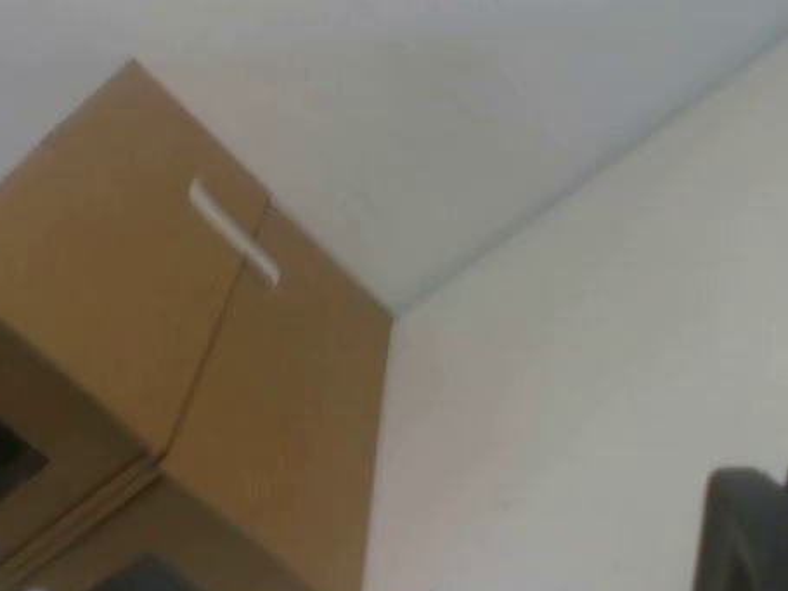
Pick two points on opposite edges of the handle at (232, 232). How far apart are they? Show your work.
Physical span ≈ 8.6 cm
Edges: (190, 187), (278, 281)
Span in the image = √((278 - 190)² + (281 - 187)²) = 129 px
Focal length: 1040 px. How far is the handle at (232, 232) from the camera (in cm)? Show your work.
Distance from the camera = focal length · physical span / span in the image = 1040 · 8.6 / 129 = 69.3 cm
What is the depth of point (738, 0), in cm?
72.1
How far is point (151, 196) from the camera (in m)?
0.654
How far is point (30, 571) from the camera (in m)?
0.550
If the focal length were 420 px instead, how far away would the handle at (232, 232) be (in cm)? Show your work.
Distance from the camera = focal length · physical span / span in the image = 420 · 8.6 / 129 = 28.0 cm
